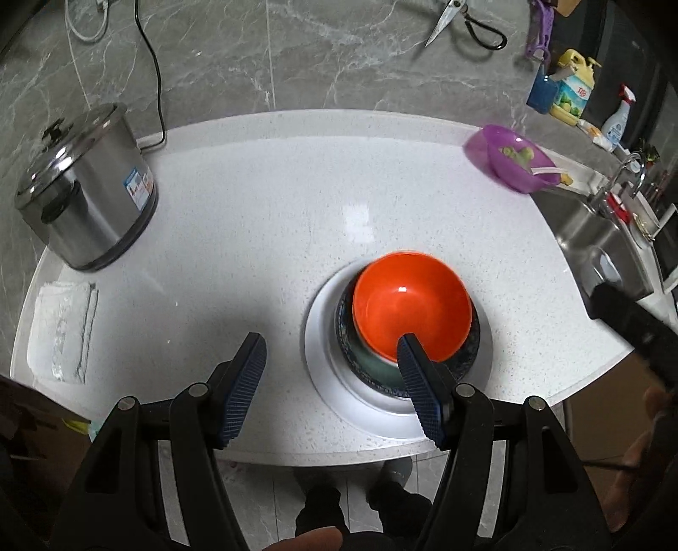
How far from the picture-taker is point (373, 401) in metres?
0.23

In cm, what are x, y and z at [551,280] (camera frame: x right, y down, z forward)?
(38.6, 0.4, 35.2)

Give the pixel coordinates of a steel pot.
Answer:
[85,187]

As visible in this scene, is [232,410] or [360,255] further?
[360,255]

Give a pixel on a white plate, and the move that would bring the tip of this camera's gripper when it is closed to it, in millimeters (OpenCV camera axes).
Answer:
(326, 381), offset (-9, 71, 125)

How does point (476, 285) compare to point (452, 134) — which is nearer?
point (476, 285)

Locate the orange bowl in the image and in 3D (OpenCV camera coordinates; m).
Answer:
(413, 305), at (0.081, 0.028, 0.259)

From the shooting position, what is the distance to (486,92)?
16.29 inches

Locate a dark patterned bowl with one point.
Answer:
(468, 343)

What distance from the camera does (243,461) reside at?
8.44 inches

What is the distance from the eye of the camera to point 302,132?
0.49m

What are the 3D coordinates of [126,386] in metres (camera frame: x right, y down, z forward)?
(-0.266, 0.138, 0.236)

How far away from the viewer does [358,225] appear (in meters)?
0.38

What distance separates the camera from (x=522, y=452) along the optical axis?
4.8 centimetres

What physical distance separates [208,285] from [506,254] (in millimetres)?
460

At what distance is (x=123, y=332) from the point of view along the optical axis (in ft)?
0.89

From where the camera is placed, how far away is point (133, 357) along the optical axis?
0.845 feet

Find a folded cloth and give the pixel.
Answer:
(61, 329)

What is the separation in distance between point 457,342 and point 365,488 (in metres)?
1.02

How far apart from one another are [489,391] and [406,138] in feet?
1.73

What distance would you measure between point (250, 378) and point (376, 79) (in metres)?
0.55

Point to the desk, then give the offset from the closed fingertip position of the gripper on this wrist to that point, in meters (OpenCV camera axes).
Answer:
[254,211], offset (-0.126, -0.139, 0.257)
